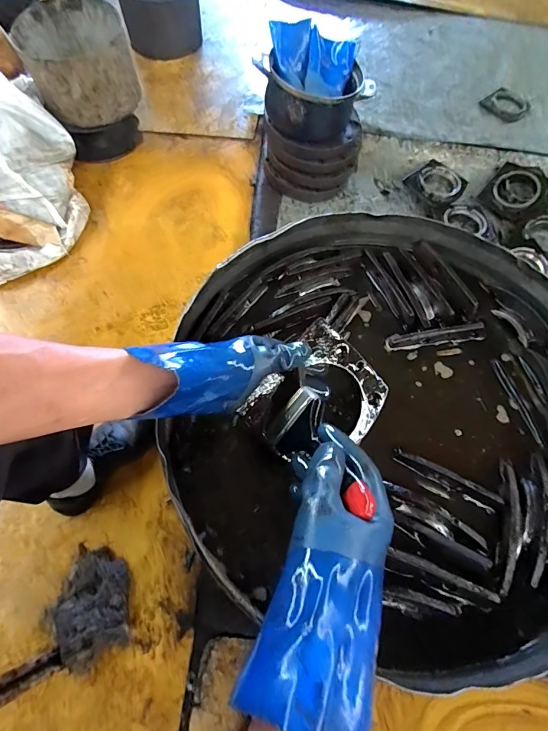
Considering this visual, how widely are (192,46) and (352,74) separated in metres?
0.772

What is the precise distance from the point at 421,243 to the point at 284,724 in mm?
613

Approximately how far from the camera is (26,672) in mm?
584

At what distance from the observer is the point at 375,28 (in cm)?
156.1

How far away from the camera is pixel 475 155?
1182mm

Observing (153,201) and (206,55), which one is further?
(206,55)

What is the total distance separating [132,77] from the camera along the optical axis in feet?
3.531

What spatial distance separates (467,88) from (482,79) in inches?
2.37

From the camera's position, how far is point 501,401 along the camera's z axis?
542 mm

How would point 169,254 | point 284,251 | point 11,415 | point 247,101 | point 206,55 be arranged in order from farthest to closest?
point 206,55 > point 247,101 > point 169,254 > point 284,251 > point 11,415

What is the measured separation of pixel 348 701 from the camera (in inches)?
9.69

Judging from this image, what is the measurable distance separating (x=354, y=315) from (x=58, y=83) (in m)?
1.020

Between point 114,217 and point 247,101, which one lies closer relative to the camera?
point 114,217

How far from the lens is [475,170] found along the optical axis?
1171mm

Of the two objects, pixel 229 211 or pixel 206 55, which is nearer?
pixel 229 211

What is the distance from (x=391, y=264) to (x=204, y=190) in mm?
766

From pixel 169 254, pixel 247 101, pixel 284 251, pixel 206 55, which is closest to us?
pixel 284 251

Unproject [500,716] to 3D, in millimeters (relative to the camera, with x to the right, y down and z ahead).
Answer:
(388, 602, 686)

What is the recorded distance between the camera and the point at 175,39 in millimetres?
1371

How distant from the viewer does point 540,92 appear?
1383mm

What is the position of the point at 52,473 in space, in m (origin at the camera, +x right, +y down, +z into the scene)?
(-0.266, 0.130, 0.481)

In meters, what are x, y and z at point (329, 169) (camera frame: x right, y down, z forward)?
(0.148, -0.525, 1.072)

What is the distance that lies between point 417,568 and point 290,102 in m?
0.980
